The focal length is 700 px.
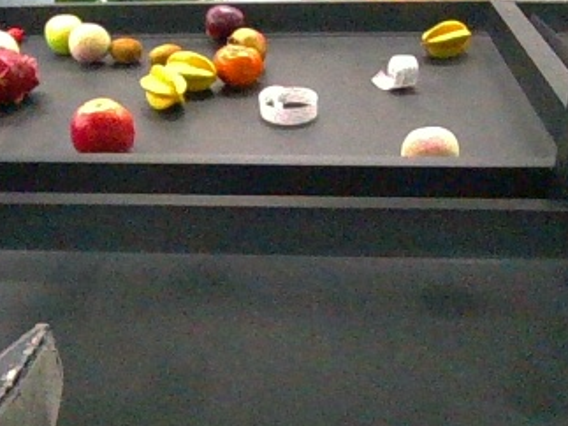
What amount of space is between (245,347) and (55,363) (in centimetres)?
61.4

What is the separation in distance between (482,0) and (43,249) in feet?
3.578

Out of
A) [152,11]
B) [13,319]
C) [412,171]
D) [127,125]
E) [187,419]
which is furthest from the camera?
[152,11]

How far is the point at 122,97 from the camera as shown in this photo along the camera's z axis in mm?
1208

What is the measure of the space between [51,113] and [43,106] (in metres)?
0.035

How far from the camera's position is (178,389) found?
0.658 meters

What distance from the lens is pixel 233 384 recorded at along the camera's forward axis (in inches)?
26.13

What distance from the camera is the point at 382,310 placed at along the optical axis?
744mm

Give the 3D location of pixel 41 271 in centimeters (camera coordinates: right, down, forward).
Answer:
(-28.0, 6.8, 80.8)

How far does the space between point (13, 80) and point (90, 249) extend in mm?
486

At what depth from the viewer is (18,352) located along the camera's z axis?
8.8 centimetres

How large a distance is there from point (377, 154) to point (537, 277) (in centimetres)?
32.8

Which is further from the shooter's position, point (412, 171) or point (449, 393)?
point (412, 171)

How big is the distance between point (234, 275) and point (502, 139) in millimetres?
499

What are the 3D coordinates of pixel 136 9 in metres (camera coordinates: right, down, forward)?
(-0.321, -0.442, 1.501)

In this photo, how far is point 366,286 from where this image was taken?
779 millimetres

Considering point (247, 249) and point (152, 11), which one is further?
point (152, 11)

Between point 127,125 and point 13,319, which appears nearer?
point 13,319

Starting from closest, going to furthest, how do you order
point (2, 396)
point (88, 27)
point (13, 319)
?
point (2, 396)
point (13, 319)
point (88, 27)

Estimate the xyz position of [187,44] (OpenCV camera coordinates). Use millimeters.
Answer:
(-201, -350, 1442)

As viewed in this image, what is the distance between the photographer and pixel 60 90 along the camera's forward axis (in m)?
1.243

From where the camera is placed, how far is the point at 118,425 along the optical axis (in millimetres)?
626

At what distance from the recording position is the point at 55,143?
3.525 ft
